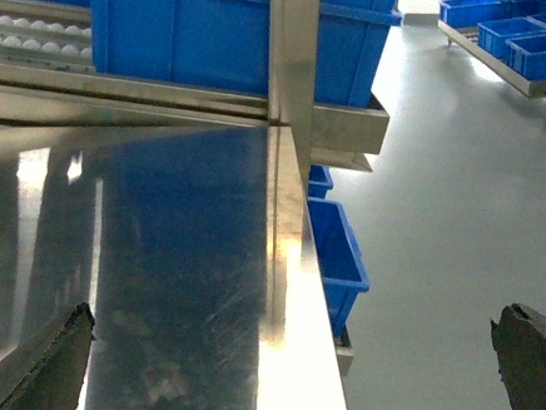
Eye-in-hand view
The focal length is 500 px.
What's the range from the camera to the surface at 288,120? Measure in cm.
75.0
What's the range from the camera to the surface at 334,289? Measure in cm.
110.9
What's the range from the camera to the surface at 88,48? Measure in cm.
96.7
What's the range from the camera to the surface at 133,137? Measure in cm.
69.8
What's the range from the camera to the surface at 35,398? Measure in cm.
7.9
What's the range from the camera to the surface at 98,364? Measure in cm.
35.0
